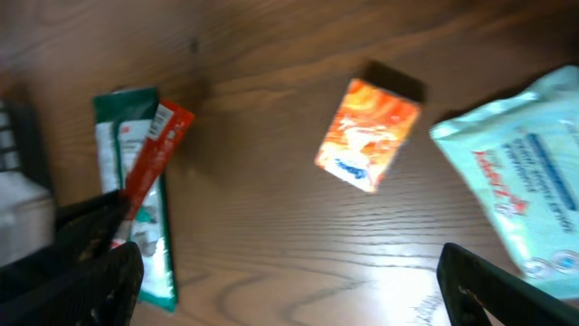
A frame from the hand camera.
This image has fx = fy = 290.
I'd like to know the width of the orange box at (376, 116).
2 inches
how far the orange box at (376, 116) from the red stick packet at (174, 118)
7 inches
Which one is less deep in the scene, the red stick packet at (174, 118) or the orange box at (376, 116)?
the orange box
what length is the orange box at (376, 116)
3 inches
